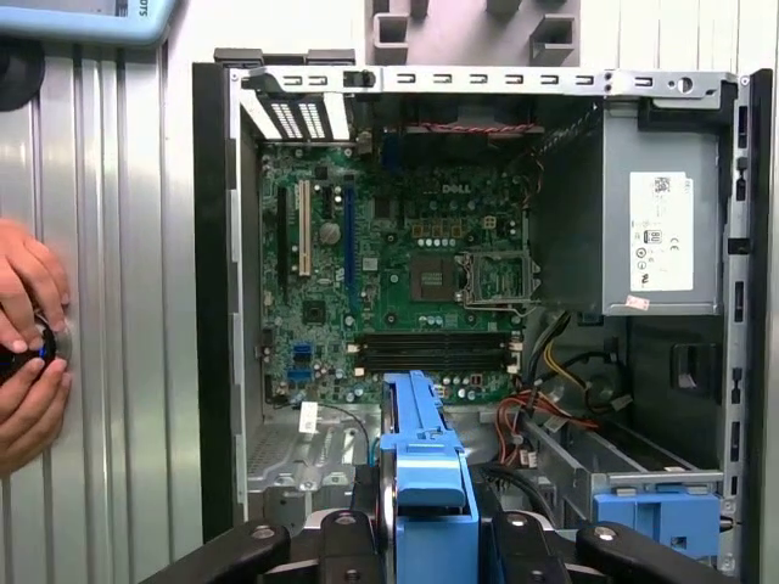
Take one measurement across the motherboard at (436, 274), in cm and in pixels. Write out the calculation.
True size ≈ 25.0 cm
Edges: (262, 274), (536, 274)
Size in the image = 536 − 262 = 274 px
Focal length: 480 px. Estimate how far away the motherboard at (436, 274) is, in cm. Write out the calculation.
Distance from the camera = focal length × true size ÷ size in the image = 480 × 25.0 ÷ 274 = 43.8 cm
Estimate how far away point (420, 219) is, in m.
0.450
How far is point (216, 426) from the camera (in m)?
0.294
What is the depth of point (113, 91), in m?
0.453
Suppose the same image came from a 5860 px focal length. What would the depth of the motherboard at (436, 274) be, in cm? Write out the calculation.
Distance from the camera = focal length × true size ÷ size in the image = 5860 × 25.0 ÷ 274 = 534.7 cm
